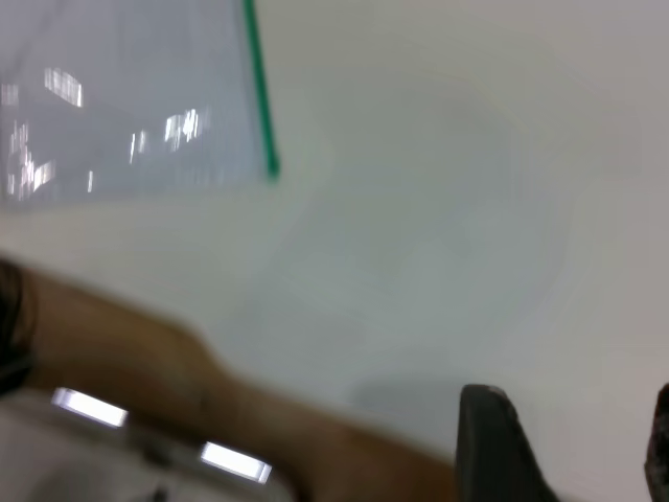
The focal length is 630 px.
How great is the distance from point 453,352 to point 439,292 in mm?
51

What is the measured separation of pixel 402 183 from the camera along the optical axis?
54.8 centimetres

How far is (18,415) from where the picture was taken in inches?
33.02

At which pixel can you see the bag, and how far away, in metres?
[125, 104], 0.557 metres

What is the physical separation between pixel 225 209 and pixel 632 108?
363 mm

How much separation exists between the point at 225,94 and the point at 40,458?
52.3 cm

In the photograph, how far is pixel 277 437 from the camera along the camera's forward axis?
1367mm

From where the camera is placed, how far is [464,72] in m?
0.561

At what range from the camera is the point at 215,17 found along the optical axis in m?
0.569

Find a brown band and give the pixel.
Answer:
[157, 356]

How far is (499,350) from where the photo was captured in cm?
52.8

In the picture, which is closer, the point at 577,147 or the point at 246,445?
the point at 577,147

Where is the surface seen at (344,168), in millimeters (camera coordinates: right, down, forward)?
(14, -76, 550)

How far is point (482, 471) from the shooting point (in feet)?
0.310

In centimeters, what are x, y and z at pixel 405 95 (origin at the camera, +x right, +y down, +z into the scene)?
(6.7, -14.1, 55.8)

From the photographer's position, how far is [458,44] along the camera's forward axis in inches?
22.25

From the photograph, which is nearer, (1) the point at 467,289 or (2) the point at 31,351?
(1) the point at 467,289

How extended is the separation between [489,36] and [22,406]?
0.755 meters
